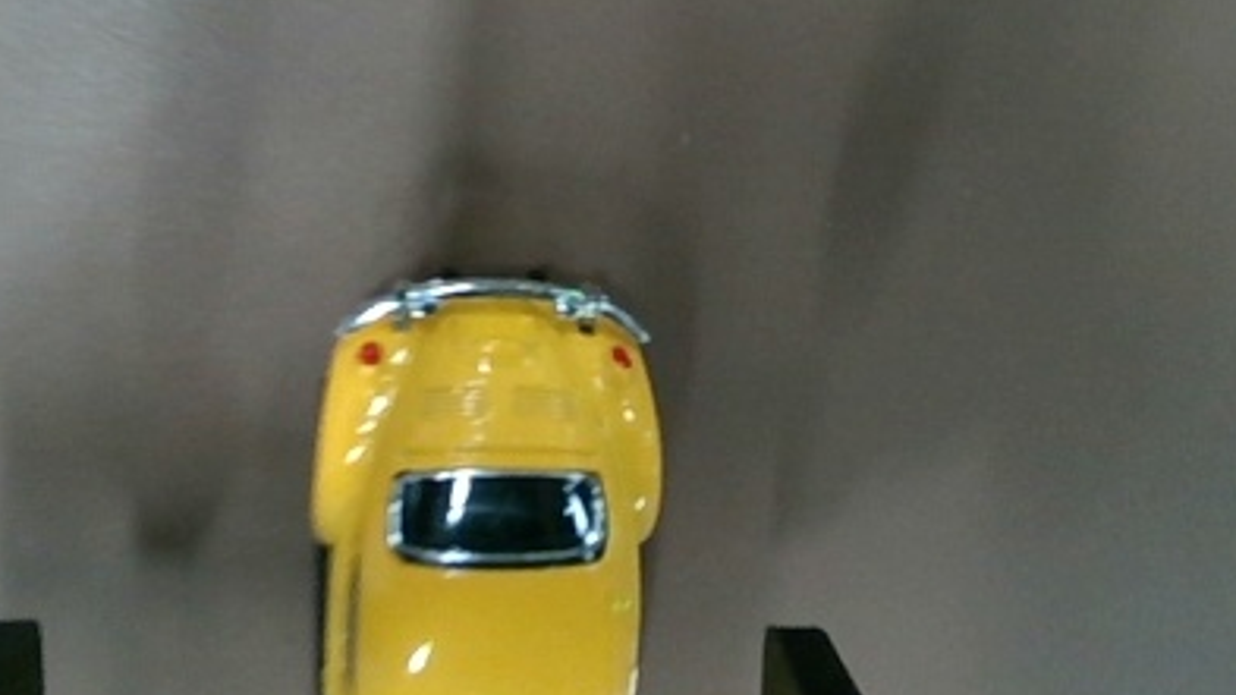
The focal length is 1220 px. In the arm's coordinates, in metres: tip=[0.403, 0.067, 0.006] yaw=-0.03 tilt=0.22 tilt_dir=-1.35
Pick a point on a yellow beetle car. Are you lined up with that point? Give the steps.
Yellow beetle car: at (479, 646)
Spot straight below the gripper: (408, 650)
Error right in the image ≈ 0.008 m
Error up in the image ≈ 0.022 m
Image right, in the arm's axes = (cos(yaw), sin(yaw)) = (cos(-0.03), sin(-0.03)) = (1.000, -0.030)
Image up, in the arm's axes = (-sin(yaw), cos(yaw)) = (0.030, 1.000)
Move = error right × image right + error up × image up = 0.008 × (1.000, -0.030) + 0.022 × (0.030, 1.000) = (0.009, 0.022) m
New position = tip + move = (0.403, 0.067) + (0.009, 0.022) = (0.412, 0.089) m
Distance to move = √(0.009² + 0.022²) = 0.024 m
Lined up (within 0.02 m)? 0.024 ≥ 0.02, so no
